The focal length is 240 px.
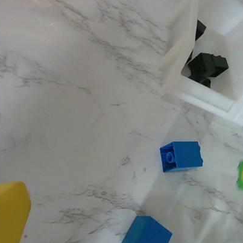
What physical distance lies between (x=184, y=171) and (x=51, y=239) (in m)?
0.17

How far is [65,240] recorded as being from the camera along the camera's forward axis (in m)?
0.23

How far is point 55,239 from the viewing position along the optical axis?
0.23 meters

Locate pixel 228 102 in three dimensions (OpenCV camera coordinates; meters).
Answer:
(0.150, -0.026, 0.316)

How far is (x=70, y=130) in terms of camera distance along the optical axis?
0.870 ft

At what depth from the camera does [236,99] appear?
1.050ft

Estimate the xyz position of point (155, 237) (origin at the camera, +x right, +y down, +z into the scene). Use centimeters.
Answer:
(3.4, 11.3, 22.6)

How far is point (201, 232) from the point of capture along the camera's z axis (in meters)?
0.28

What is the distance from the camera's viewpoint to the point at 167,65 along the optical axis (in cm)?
32.6

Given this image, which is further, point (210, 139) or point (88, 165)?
point (210, 139)

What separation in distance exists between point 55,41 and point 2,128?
12.4cm

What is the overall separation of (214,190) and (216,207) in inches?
0.83

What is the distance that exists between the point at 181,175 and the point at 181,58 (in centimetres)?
14.8

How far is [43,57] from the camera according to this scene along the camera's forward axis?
0.28m

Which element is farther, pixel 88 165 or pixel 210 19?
pixel 210 19

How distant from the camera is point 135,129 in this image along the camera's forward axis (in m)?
0.30

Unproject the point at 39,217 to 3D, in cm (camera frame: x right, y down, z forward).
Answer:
(-7.6, 8.9, 22.6)

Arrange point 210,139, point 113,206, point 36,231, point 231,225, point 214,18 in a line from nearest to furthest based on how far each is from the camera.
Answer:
1. point 36,231
2. point 113,206
3. point 231,225
4. point 210,139
5. point 214,18

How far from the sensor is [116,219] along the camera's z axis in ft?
0.82

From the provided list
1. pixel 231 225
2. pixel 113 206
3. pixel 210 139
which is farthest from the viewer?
pixel 210 139

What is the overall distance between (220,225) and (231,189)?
5.4cm

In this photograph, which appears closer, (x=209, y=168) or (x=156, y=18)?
(x=209, y=168)

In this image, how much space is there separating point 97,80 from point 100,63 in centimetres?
2.6
